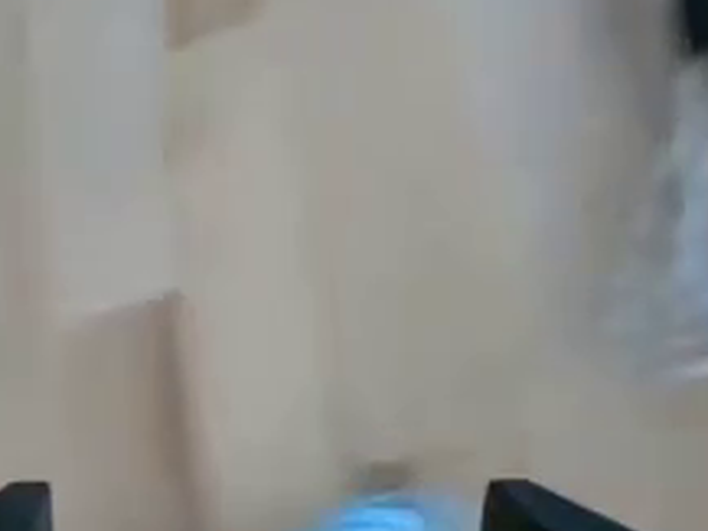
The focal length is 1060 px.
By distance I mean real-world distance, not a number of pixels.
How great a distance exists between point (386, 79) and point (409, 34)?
0.042 feet

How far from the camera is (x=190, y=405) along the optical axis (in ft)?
0.930

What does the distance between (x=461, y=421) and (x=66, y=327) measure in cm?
12.3

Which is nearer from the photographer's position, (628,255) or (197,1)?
(628,255)

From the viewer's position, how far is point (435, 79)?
274mm

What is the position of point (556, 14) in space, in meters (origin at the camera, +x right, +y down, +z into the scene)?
(0.046, -0.059, 0.264)

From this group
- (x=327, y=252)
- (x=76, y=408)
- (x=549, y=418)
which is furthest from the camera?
(x=76, y=408)

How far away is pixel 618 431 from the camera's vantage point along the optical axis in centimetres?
24.0

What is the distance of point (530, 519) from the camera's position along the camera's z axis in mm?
95

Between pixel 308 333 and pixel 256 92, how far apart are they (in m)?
0.070

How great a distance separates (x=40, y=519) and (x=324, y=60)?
210 millimetres

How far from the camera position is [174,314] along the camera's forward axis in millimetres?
291

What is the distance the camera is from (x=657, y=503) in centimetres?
23.4

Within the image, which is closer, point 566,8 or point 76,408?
point 566,8

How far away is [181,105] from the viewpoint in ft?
0.994

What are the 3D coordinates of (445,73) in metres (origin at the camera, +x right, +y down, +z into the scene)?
(0.021, -0.047, 0.273)

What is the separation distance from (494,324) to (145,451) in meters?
0.102

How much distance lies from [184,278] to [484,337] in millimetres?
86

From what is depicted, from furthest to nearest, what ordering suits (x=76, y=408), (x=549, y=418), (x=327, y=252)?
(x=76, y=408) > (x=327, y=252) > (x=549, y=418)

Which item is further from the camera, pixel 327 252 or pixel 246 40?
pixel 246 40

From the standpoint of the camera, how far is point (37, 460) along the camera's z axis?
0.300 metres

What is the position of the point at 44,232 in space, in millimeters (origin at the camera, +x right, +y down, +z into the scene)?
(-95, -10, 315)

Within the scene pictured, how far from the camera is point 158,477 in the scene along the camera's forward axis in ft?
0.927
